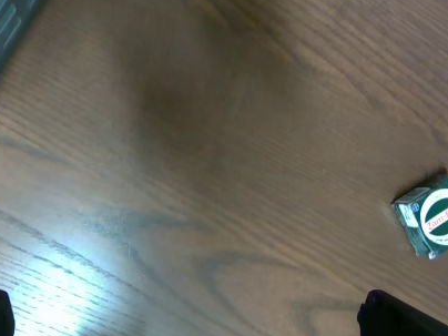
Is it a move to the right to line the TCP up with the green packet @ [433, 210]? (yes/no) Yes.
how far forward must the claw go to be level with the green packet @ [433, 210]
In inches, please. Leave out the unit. 9.2
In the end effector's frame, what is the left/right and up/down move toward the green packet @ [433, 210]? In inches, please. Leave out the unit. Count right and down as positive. 9.6, 4.1
